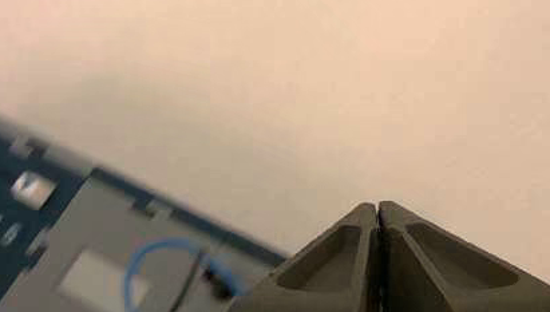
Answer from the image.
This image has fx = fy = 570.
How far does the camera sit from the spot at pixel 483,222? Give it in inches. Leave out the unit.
15.5
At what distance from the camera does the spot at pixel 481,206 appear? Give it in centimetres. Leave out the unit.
39.9
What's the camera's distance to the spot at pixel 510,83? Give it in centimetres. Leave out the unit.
43.6
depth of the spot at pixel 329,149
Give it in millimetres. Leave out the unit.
443
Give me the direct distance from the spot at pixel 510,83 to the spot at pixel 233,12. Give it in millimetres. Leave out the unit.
251
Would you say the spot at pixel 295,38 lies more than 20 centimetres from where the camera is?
Yes.
